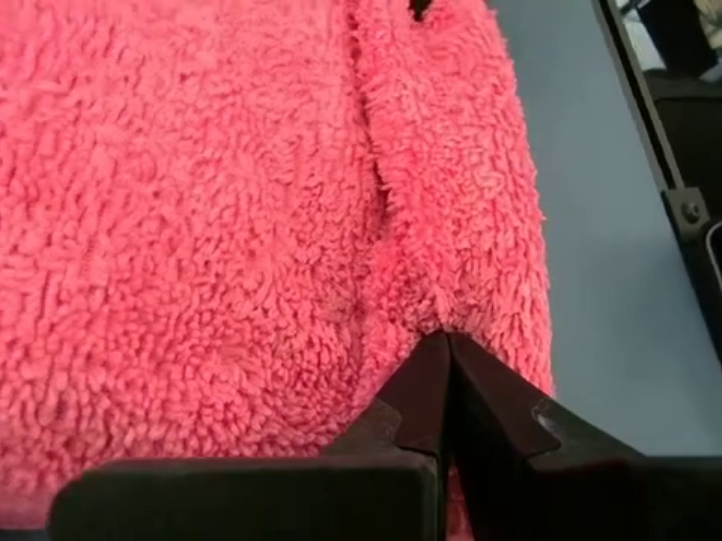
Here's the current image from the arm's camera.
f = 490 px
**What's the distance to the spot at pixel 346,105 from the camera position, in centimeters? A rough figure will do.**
Roughly 13 cm.

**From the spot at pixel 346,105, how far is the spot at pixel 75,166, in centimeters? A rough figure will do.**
Roughly 6 cm.

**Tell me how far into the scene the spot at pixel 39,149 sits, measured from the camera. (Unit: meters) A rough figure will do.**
Roughly 0.09 m.

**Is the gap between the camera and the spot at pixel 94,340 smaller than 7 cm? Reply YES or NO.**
NO.

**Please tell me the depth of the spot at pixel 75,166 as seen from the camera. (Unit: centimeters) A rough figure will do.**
Roughly 10 cm.

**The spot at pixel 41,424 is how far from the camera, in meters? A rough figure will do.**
Roughly 0.08 m.

